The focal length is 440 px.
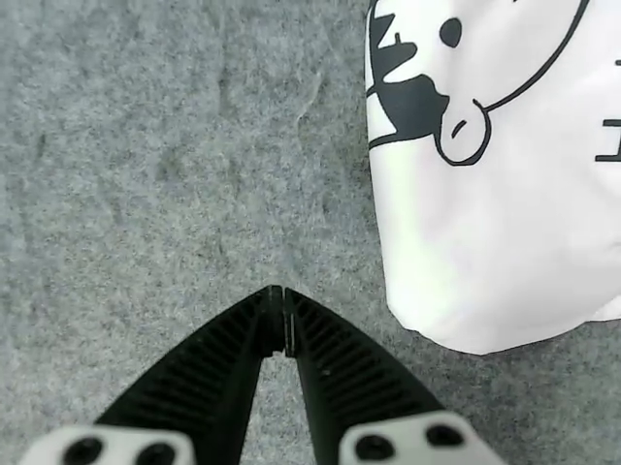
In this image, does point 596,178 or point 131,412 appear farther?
point 596,178

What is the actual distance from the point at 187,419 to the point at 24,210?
14.4 cm

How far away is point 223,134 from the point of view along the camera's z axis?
0.592 feet

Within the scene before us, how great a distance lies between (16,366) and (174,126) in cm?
12.6

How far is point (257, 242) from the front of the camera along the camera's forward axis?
18.7 cm

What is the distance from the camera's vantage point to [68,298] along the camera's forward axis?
0.190m

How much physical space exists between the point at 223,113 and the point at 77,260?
87 mm

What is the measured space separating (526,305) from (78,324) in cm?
18.9

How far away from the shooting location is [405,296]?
177mm

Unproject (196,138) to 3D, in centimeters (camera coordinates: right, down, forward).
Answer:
(-4.2, -3.7, 18.0)

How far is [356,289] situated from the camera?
0.188 meters

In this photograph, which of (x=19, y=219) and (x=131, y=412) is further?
(x=19, y=219)

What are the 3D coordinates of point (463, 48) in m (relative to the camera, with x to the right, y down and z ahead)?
(0.062, -0.068, 0.168)

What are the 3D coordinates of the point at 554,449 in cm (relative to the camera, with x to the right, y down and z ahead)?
(11.5, 10.0, 19.9)

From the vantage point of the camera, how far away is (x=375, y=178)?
17.4 cm

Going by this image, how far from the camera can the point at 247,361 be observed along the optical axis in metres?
0.103

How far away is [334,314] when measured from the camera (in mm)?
118

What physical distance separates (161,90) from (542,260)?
0.548 ft

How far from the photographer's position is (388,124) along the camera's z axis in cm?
16.8

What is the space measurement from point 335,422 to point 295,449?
13.4 centimetres

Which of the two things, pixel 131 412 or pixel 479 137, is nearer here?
pixel 131 412
